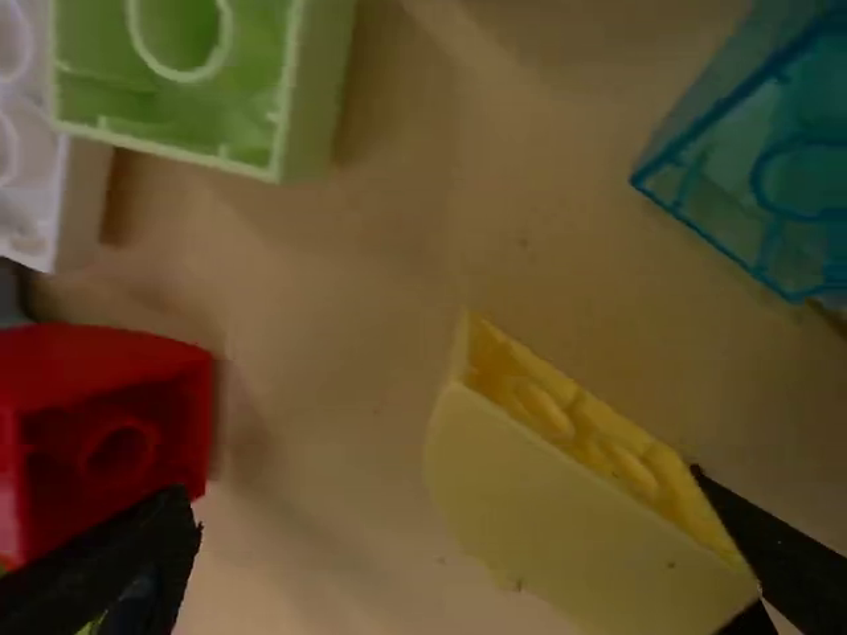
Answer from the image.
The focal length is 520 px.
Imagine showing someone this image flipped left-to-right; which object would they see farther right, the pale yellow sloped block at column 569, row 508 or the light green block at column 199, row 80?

the light green block

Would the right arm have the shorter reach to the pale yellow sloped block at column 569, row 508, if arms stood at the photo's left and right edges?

yes

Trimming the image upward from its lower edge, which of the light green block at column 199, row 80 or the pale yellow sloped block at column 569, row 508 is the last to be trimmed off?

the light green block

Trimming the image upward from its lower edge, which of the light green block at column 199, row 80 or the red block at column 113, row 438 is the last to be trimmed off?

the light green block

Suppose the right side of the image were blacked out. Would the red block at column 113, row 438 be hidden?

no

